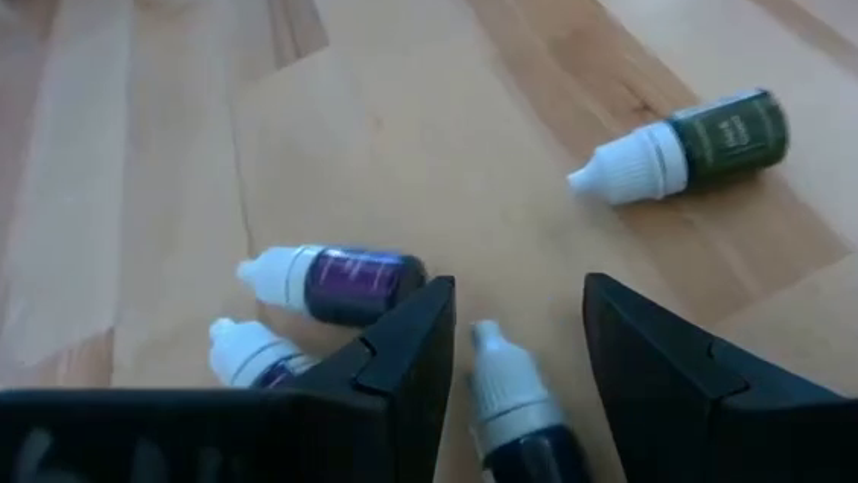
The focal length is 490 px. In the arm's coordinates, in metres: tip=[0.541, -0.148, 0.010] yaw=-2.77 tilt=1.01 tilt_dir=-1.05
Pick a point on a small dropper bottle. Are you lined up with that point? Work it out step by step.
Small dropper bottle: at (505, 407)
Where the gripper would land if lowered vertically: (527, 311)
Error right in the image ≈ -0.005 m
Error up in the image ≈ -0.024 m
Image right, in the arm's axes = (cos(yaw), sin(yaw)) = (cos(-2.77), sin(-2.77)) = (-0.932, -0.363)
Image up, in the arm's axes = (-sin(yaw), cos(yaw)) = (0.363, -0.932)
Move = error right × image right + error up × image up = -0.005 × (-0.932, -0.363) + (-0.024) × (0.363, -0.932) = (-0.004, 0.024) m
New position = tip + move = (0.541, -0.148) + (-0.004, 0.024) = (0.537, -0.124) m
Length of the move = √((-0.004)² + 0.024²) = 0.024 m
Lined up (within 0.02 m)? 0.024 ≥ 0.02, so no
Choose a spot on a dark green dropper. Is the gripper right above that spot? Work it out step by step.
Dark green dropper: at (691, 150)
Where the gripper would land if lowered vertically: (527, 311)
Error right in the image ≈ 0.041 m
Error up in the image ≈ 0.026 m
Image right, in the arm's axes = (cos(yaw), sin(yaw)) = (cos(-2.77), sin(-2.77)) = (-0.932, -0.363)
Image up, in the arm's axes = (-sin(yaw), cos(yaw)) = (0.363, -0.932)
Move = error right × image right + error up × image up = 0.041 × (-0.932, -0.363) + 0.026 × (0.363, -0.932) = (-0.029, -0.039) m
New position = tip + move = (0.541, -0.148) + (-0.029, -0.039) = (0.512, -0.187) m
Length of the move = √((-0.029)² + (-0.039)²) = 0.049 m
Lined up (within 0.02 m)? 0.049 ≥ 0.02, so no
